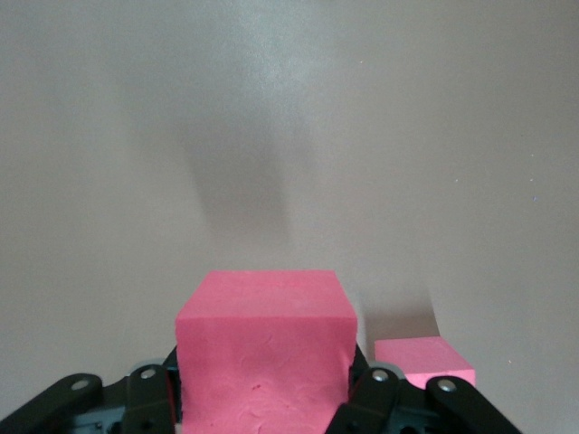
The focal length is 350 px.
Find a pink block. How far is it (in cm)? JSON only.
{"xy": [266, 338], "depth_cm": 10.9}
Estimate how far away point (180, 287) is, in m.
0.306
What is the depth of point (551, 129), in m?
0.296
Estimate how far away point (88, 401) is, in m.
0.094
